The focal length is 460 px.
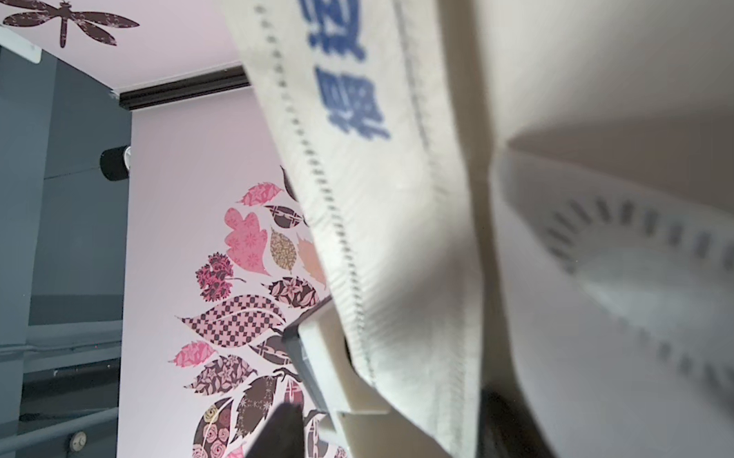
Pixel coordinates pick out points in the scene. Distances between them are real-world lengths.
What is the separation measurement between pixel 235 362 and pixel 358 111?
885 millimetres

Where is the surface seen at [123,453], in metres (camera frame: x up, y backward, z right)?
(-0.370, -0.922, -0.438)

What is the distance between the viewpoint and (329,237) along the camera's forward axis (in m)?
0.089

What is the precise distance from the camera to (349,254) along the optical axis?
3.49 inches

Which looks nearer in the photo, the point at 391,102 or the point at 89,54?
the point at 391,102

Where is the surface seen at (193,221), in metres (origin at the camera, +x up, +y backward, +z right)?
(0.021, -0.939, -0.340)

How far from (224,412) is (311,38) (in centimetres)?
91.5

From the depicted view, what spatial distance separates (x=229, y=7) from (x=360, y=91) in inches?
0.92

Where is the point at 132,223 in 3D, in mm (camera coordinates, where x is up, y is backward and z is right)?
(17, -972, -474)

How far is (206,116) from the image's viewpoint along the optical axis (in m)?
0.953

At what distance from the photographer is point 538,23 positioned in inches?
1.87

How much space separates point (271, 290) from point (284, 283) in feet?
0.091

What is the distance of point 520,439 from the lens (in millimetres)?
83

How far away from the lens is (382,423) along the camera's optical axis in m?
0.144

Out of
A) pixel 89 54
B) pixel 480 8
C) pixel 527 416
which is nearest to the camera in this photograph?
pixel 480 8

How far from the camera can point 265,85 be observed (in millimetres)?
74

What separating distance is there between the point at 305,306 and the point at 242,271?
0.140 meters

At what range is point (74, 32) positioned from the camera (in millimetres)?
775

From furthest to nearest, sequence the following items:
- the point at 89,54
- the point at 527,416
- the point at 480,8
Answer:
1. the point at 89,54
2. the point at 527,416
3. the point at 480,8

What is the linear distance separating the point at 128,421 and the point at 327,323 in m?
0.944

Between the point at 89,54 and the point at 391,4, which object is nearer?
the point at 391,4

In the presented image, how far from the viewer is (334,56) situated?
6.3cm
